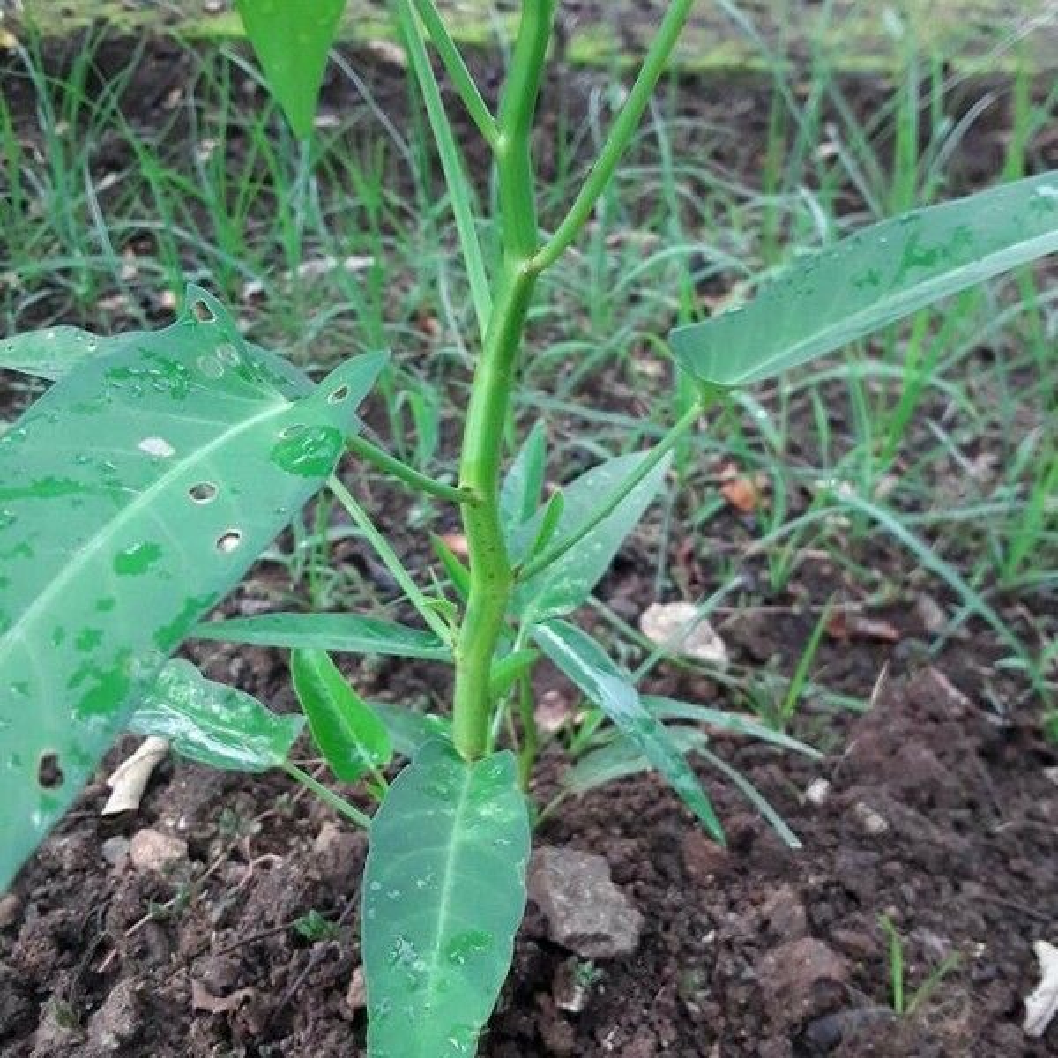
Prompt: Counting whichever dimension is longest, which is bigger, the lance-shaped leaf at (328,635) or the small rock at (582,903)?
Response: the lance-shaped leaf

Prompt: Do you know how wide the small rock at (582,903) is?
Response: about 2.2cm

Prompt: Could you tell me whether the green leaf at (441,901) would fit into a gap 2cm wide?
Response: no

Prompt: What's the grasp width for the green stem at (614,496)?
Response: about 0.3cm

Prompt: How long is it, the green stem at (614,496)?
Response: about 5.9cm

